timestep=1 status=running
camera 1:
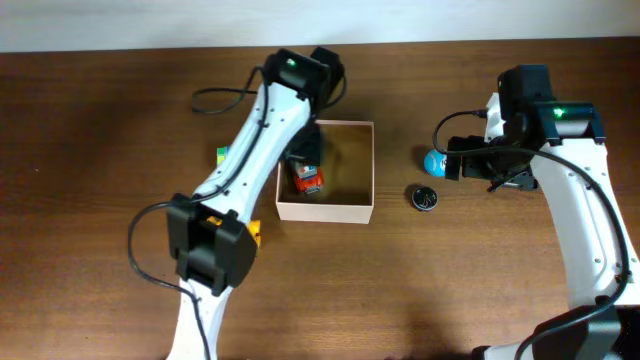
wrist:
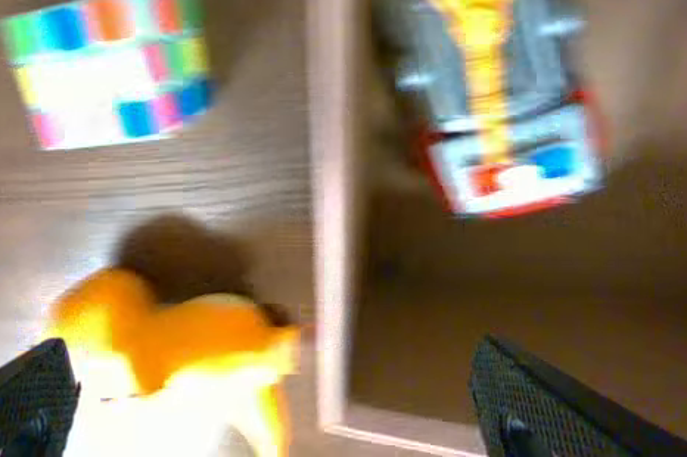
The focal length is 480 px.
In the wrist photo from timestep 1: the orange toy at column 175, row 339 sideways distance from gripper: Left: 2 in.
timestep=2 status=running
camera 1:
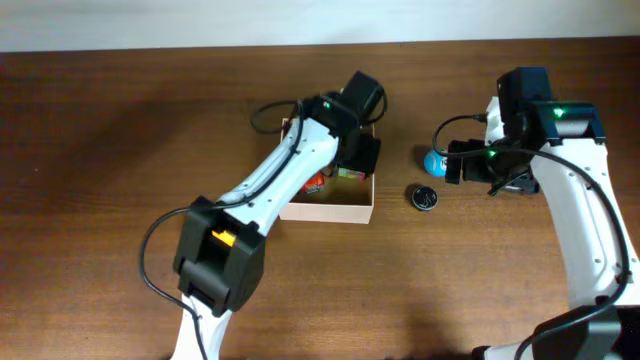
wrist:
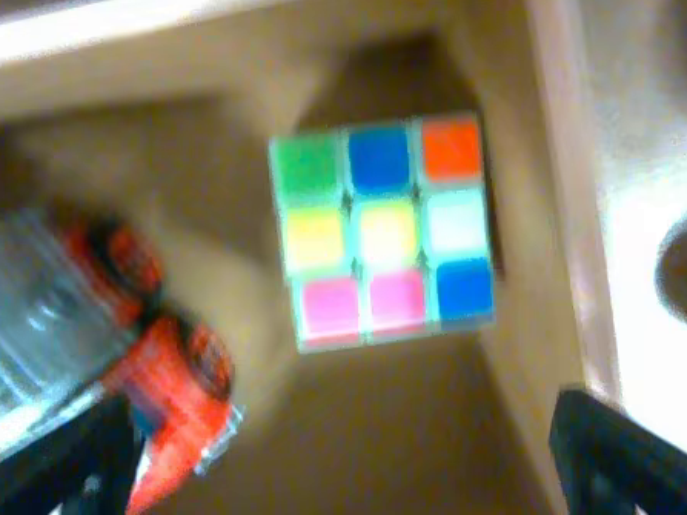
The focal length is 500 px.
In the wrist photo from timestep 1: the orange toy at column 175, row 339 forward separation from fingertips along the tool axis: 5 in.
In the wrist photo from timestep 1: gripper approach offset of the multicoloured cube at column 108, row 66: 5 in.
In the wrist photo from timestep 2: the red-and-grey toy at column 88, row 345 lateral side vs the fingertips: Left.
